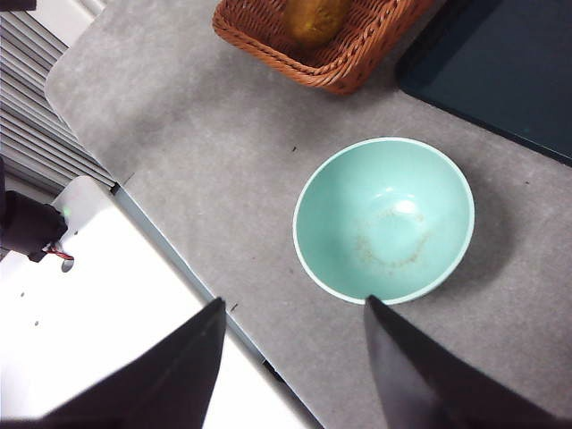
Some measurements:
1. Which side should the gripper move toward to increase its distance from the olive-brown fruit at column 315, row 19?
left
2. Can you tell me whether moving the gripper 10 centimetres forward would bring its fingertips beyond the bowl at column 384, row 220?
Nope.
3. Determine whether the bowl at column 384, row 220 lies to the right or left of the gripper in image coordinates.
right
